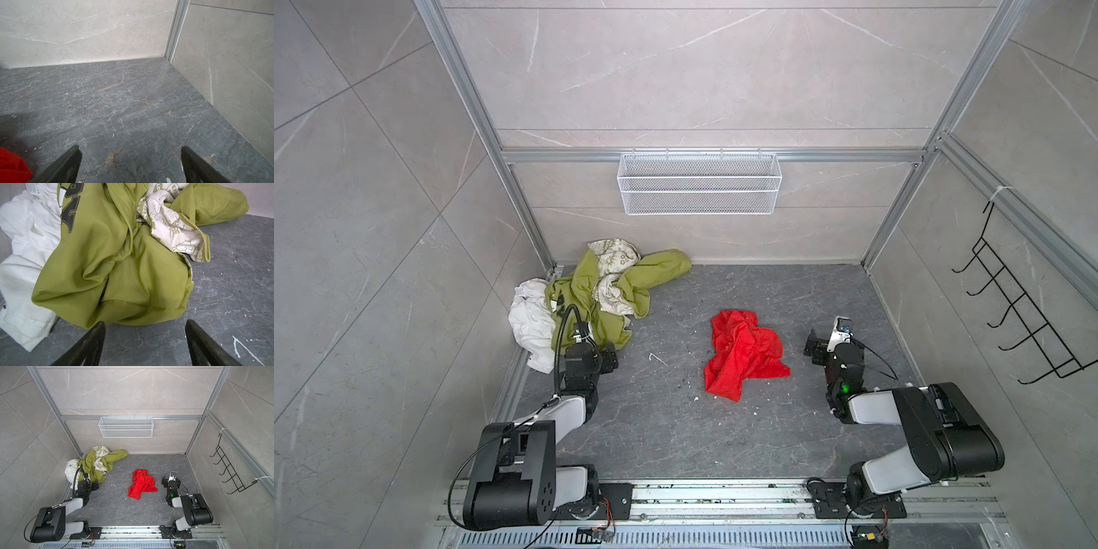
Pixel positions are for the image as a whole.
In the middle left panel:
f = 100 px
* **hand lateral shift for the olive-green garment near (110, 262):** left by 5.7 cm
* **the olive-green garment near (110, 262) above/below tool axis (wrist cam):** up by 2.2 cm
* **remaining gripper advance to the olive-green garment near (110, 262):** 9.8 cm
